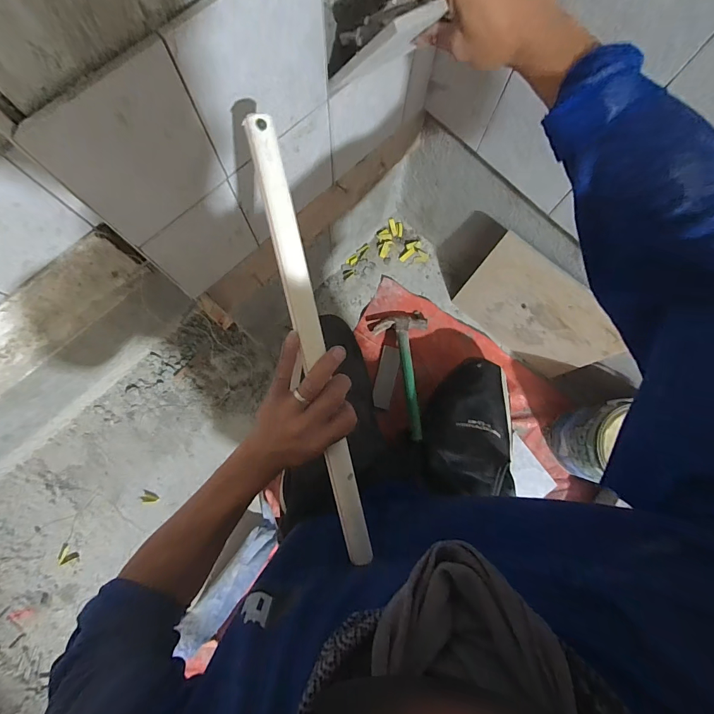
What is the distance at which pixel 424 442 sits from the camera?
2.324 feet

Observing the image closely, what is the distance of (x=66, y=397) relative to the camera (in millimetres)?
844

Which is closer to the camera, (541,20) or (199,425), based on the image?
(541,20)

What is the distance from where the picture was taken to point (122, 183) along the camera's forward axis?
32.8 cm

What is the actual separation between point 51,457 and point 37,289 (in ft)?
1.70

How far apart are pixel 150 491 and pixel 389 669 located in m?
0.86

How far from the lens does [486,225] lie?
0.72m

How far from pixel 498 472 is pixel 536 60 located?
1.777 ft

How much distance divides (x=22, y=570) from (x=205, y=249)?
90.1cm

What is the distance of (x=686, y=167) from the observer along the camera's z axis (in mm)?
259

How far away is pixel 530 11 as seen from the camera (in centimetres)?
29.2

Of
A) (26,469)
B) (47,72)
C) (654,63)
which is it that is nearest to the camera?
(47,72)

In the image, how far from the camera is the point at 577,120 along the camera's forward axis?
0.969ft

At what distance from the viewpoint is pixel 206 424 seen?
35.07 inches

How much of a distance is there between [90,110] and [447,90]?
485 millimetres

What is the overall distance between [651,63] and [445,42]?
0.640ft

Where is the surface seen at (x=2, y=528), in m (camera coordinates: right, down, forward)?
(-0.805, 0.389, 0.854)

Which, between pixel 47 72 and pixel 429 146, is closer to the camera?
pixel 47 72

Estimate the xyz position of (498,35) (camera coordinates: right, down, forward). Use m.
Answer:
(0.115, -0.260, 0.304)

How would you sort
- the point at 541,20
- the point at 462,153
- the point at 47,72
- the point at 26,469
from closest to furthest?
1. the point at 47,72
2. the point at 541,20
3. the point at 462,153
4. the point at 26,469

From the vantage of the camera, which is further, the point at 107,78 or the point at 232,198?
the point at 232,198

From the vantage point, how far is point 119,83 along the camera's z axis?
265 mm

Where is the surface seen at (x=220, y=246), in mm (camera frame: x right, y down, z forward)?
(-177, -144, 490)
